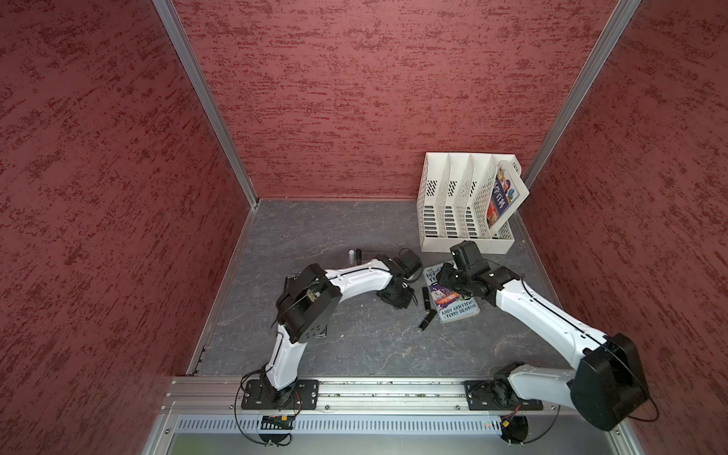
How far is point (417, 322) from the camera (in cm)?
88.9
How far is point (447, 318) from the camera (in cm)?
87.6
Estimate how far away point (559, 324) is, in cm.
47.5
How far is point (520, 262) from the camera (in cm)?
104.8
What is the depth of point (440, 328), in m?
0.88
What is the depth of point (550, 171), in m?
1.05
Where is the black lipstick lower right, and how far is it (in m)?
(422, 325), 0.872 m
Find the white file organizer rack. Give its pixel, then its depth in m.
(452, 198), 1.190 m
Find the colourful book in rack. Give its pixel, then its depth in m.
(506, 191), 0.970 m
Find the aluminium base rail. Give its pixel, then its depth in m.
(395, 397), 0.758 m
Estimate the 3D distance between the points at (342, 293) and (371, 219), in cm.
66.9
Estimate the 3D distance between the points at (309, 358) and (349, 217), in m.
0.56
